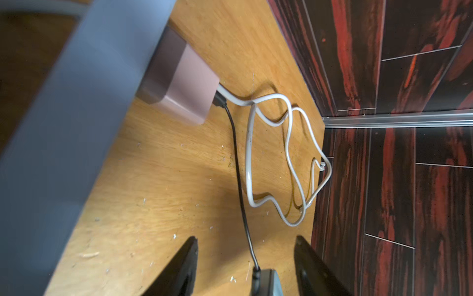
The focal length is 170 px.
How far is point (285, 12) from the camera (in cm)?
28.7
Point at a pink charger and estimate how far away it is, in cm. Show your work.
Location: (184, 84)
Endpoints: (150, 61), (216, 91)
Size in the image = √((216 - 150)² + (91 - 61)²) = 72 px
True size ≈ 4.7 cm
Distance = focal length · true size / size in the image = 170 · 4.7 / 72 = 11.1 cm
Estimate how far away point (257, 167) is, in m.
0.267
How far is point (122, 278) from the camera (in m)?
0.125
